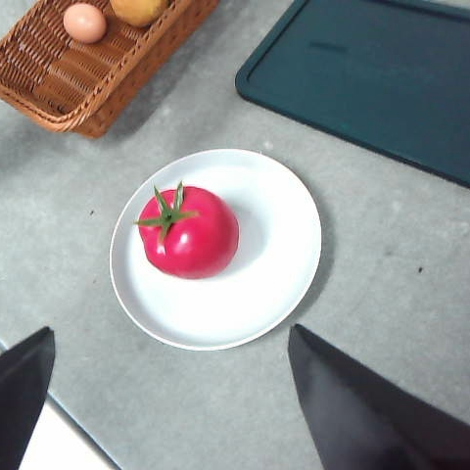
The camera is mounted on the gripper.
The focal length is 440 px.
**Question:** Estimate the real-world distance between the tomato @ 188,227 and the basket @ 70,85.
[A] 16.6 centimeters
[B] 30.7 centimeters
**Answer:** B

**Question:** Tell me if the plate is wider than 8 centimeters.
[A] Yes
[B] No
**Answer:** A

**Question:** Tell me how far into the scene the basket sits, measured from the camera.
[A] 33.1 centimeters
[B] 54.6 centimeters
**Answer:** B

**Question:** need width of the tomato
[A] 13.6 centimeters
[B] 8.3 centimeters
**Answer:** B

